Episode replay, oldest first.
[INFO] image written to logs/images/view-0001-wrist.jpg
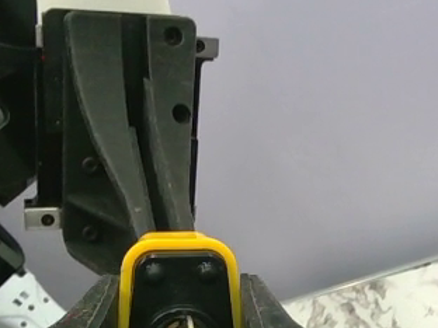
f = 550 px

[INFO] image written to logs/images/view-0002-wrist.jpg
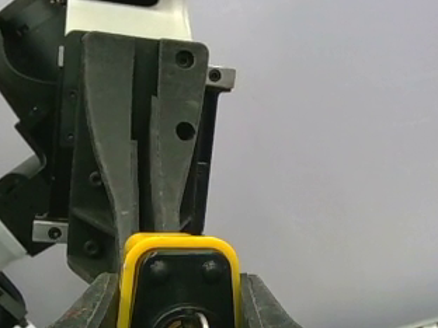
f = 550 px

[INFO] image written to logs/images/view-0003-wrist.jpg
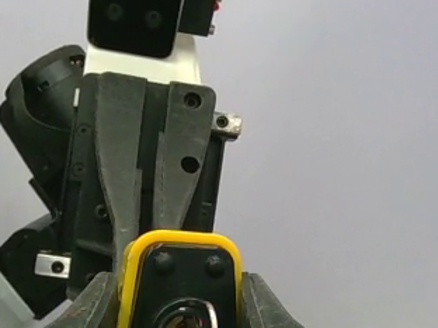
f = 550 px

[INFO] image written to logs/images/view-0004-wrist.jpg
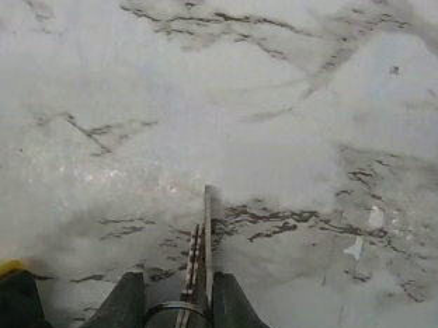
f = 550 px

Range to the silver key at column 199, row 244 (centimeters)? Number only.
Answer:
15.2
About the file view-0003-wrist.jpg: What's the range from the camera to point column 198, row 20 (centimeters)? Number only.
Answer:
27.5
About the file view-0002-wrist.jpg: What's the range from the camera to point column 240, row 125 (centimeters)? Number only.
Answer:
71.8
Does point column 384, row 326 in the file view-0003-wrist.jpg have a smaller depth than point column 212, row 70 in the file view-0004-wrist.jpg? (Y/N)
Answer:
N
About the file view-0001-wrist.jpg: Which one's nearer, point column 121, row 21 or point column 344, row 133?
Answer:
point column 121, row 21
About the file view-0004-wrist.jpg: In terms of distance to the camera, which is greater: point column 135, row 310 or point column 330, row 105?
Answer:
point column 330, row 105
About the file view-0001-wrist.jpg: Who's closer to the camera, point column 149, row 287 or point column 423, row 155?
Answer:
point column 149, row 287
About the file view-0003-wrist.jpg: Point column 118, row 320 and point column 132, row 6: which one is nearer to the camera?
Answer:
point column 118, row 320
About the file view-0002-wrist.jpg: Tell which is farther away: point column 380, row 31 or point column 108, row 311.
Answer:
point column 380, row 31
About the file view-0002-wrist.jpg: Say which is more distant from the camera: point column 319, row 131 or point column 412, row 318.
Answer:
point column 412, row 318
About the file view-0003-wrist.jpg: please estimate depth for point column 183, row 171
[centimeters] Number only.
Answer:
21.7
